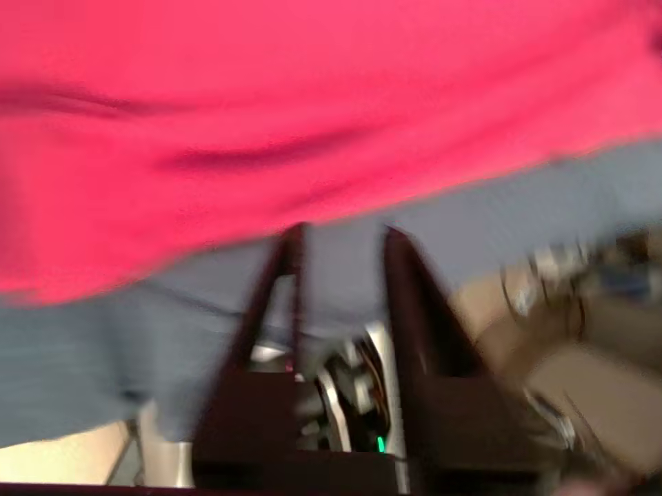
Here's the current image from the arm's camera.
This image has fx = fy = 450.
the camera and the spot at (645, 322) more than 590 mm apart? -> Yes
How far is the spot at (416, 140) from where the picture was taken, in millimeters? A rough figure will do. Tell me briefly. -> The camera is 221 mm from the spot at (416, 140).
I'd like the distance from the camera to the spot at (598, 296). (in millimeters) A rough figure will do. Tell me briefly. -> Roughly 1372 mm.
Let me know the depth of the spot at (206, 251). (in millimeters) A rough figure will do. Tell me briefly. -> It's about 183 mm away.
